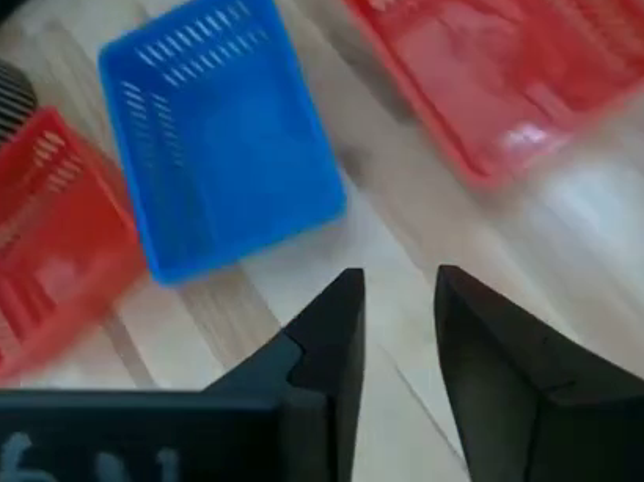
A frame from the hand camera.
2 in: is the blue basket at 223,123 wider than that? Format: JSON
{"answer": true}

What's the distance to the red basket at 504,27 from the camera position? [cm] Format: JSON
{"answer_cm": 31}

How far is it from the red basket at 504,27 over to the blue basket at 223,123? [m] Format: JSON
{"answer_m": 0.19}

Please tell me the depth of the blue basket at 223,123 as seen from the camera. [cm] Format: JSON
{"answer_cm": 34}

